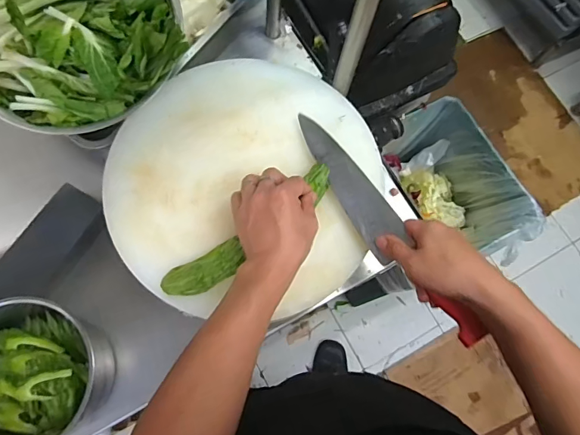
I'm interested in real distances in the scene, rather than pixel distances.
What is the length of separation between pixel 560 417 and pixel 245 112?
48.0 cm

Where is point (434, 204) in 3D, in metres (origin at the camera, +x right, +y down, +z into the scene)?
(0.381, -0.035, 1.130)

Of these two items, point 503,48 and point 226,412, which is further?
point 503,48

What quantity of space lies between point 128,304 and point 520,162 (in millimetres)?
1598

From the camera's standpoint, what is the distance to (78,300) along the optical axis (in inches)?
22.85

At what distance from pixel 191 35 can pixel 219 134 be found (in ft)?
0.788

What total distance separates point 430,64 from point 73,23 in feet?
2.168

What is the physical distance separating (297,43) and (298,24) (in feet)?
0.754

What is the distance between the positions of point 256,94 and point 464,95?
1469 millimetres

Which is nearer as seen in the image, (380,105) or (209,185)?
(209,185)

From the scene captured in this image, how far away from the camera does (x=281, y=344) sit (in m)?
1.455

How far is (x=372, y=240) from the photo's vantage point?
1.715 feet

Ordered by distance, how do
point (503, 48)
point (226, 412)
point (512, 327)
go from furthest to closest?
point (503, 48), point (512, 327), point (226, 412)

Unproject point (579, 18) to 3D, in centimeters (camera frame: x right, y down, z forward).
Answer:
(100.5, -69.2, 150.7)

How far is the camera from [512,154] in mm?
1714

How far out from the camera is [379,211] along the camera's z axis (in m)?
0.526

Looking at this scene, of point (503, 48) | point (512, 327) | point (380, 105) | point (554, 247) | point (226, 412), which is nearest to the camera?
point (226, 412)

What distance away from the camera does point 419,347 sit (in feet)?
4.736

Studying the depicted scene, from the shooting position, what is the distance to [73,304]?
57.4 centimetres

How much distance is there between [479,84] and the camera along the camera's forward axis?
1774 mm

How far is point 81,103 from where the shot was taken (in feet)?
1.910

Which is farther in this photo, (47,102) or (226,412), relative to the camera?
(47,102)

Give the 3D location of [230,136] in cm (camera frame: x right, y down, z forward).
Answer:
(-8.0, -11.0, 56.9)
